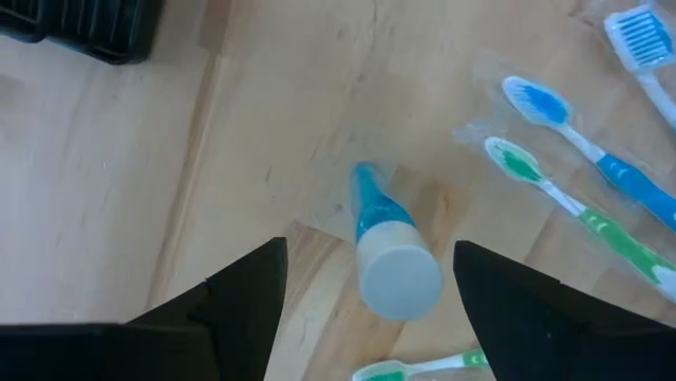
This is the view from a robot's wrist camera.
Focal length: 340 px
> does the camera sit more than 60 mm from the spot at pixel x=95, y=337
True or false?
False
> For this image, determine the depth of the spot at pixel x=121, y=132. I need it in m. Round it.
It's roughly 0.17 m from the lens.
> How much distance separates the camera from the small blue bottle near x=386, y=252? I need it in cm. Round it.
The small blue bottle near x=386, y=252 sits about 9 cm away.
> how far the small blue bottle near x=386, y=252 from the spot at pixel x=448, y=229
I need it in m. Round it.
The distance is about 0.10 m.
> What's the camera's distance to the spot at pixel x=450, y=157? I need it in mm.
That's 176 mm.
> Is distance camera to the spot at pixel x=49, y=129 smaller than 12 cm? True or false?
False
